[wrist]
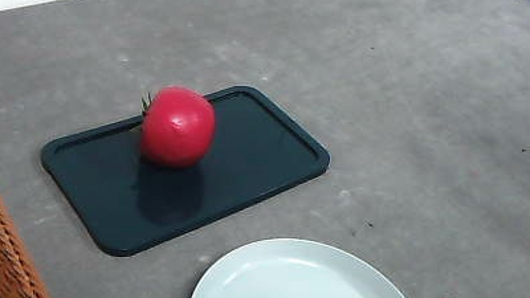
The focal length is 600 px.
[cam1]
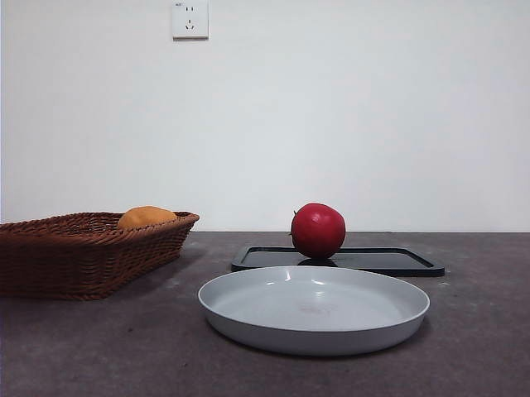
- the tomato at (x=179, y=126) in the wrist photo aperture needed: 70mm
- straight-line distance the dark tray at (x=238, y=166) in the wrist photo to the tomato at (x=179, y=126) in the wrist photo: 84mm
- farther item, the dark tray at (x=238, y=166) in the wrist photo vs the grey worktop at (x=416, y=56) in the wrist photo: the grey worktop
